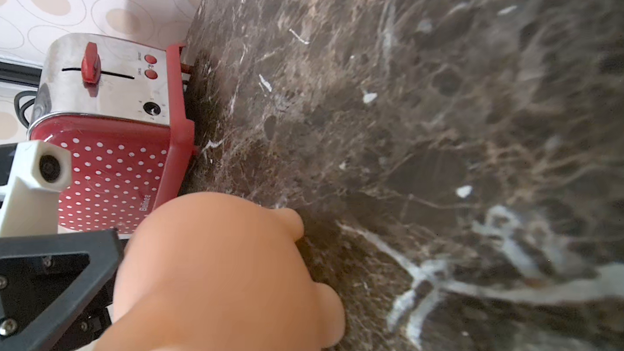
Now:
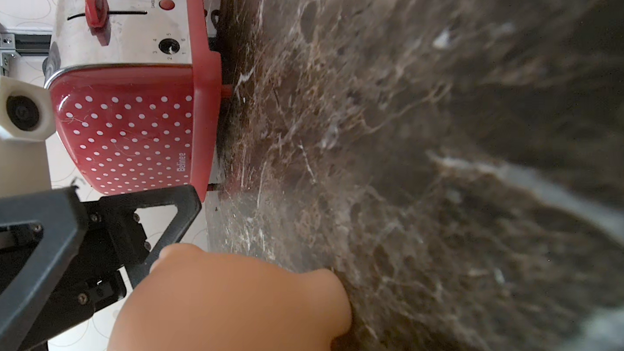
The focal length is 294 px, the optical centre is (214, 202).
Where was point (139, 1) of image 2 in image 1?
[128, 67]
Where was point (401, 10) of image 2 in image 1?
[324, 143]
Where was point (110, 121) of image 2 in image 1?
[90, 161]
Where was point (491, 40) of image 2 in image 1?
[361, 173]
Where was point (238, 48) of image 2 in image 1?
[208, 121]
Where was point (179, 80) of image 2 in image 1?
[158, 137]
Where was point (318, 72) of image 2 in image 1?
[275, 160]
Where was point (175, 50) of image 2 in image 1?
[156, 112]
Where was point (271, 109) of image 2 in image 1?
[237, 174]
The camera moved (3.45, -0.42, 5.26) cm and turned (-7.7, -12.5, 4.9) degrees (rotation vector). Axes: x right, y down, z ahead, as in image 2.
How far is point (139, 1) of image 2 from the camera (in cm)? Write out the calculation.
Match in image 1: (128, 67)
Lens distortion: small, but non-square pixels can throw off triangulation
Depth ≈ 30.5 cm
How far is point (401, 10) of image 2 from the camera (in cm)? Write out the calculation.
Match in image 1: (324, 143)
Lens distortion: small, but non-square pixels can throw off triangulation
Depth ≈ 8.6 cm
